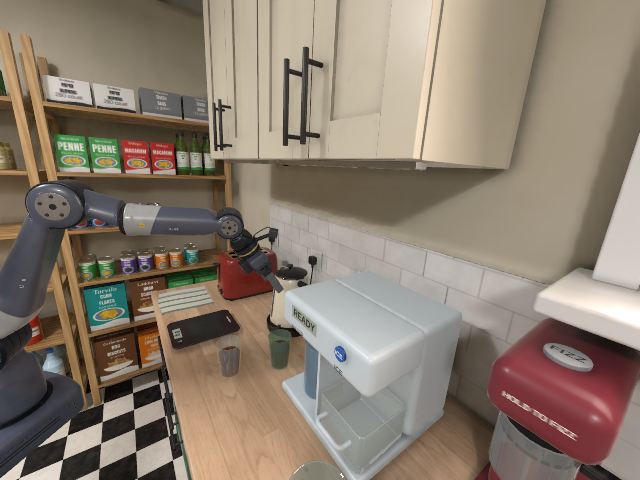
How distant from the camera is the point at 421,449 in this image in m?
0.596

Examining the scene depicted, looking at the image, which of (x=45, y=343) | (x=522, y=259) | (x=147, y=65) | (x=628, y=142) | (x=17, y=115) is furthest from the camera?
(x=147, y=65)

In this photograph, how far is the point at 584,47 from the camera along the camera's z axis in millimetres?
461

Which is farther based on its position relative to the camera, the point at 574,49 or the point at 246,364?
the point at 246,364

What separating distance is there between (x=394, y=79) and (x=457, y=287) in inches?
20.49

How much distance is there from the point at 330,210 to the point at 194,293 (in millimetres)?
745

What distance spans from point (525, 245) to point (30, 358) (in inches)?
46.65

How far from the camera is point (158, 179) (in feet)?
6.266

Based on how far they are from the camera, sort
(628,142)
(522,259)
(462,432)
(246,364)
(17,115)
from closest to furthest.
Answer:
(628,142) < (522,259) < (462,432) < (246,364) < (17,115)

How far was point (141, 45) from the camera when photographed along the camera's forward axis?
66.48 inches

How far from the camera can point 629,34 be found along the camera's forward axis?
42.0 cm

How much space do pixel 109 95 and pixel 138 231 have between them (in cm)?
126.6

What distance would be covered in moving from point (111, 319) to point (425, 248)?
1.858 meters

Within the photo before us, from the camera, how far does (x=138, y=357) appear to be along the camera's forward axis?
191.0 cm

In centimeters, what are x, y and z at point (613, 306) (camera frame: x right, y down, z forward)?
(37.4, 8.5, 34.2)

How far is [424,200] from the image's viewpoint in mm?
740

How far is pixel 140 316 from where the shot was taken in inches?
67.96

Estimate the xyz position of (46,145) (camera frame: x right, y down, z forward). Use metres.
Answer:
(-1.312, -0.453, 1.287)

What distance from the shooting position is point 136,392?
5.868 ft

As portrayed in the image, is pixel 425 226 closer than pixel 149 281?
Yes

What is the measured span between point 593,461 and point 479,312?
38.3 centimetres

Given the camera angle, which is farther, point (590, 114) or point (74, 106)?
point (74, 106)

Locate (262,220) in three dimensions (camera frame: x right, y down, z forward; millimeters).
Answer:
(-354, -120, 1651)
